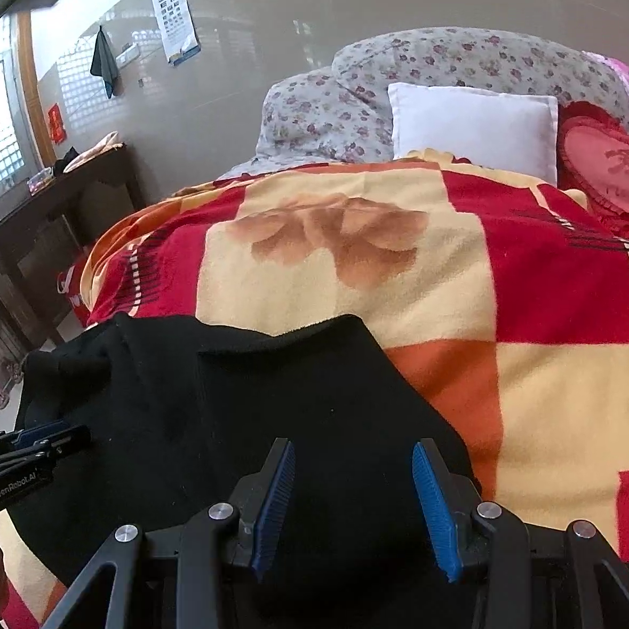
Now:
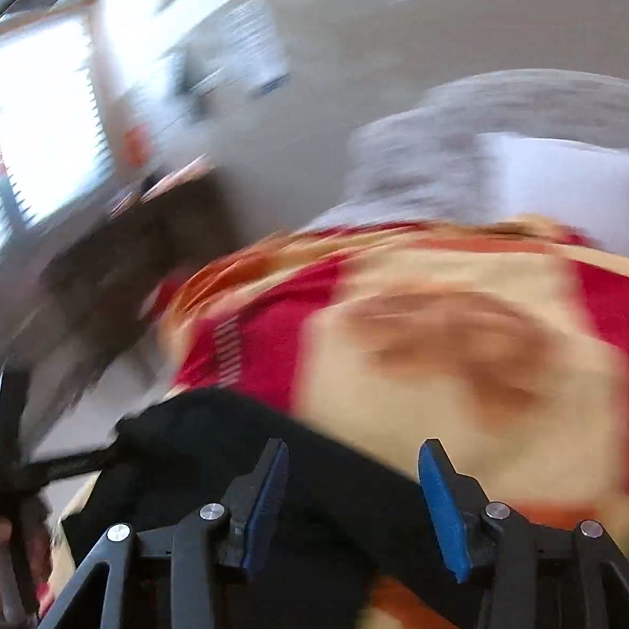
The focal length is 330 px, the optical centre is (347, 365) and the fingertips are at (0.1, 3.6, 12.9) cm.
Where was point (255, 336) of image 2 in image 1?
[158, 256]
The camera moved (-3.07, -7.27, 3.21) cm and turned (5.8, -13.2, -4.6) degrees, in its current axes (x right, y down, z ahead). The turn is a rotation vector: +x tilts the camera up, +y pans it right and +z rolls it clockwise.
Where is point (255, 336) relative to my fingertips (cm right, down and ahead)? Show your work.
In image 1: (158, 256)
Lens distortion: too large to triangulate
Estimated depth ≈ 34.1 cm
Right of the camera ≈ -9.8 cm
Down from the camera ≈ -3.0 cm
From the fingertips = (right, down, depth) - fingertips = (-9.8, -3.0, 34.1) - (0.1, 3.6, 12.9) = (-9.9, -6.6, 21.2) cm
Between the fingers? no
